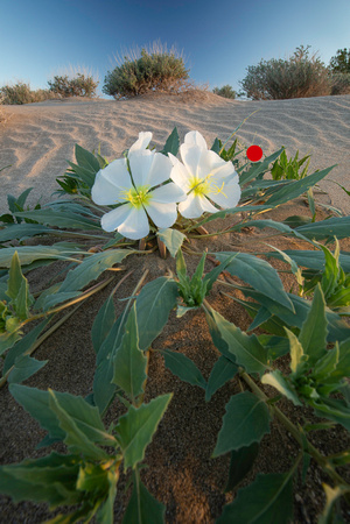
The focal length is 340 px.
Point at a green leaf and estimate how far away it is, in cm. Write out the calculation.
Pixel: (71, 409)
Opposite edges: (9, 390), (114, 439)
Size in pixels = sqrt((114 - 9)^2 + (439 - 390)^2) = 116 px
Actual size: about 5.4 cm
Distance from the camera = focal length * actual size / size in pixels = 340 * 5.4 / 116 = 15.8 cm
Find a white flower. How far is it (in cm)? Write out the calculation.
Pixel: (138, 191)
Opposite edges: (127, 238), (149, 133)
Size in pixels = sqrt((149 - 127)^2 + (238 - 133)^2) = 107 px
Actual size: about 8.0 cm
Distance from the camera = focal length * actual size / size in pixels = 340 * 8.0 / 107 = 25.4 cm
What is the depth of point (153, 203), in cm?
25.5
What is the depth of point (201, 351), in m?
0.24
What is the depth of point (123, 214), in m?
0.25
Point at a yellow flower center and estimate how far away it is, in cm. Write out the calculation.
Pixel: (205, 186)
Opposite edges: (190, 184), (222, 189)
Size in pixels = sqrt((222 - 190)^2 + (189 - 184)^2) = 32 px
Actual size: about 2.5 cm
Distance from the camera = focal length * actual size / size in pixels = 340 * 2.5 / 32 = 26.6 cm
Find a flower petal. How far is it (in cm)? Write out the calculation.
Pixel: (111, 183)
Opposite edges: (97, 203), (125, 161)
Size in pixels = sqrt((125 - 97)^2 + (203 - 161)^2) = 50 px
Actual size: about 3.8 cm
Distance from the camera = focal length * actual size / size in pixels = 340 * 3.8 / 50 = 25.8 cm
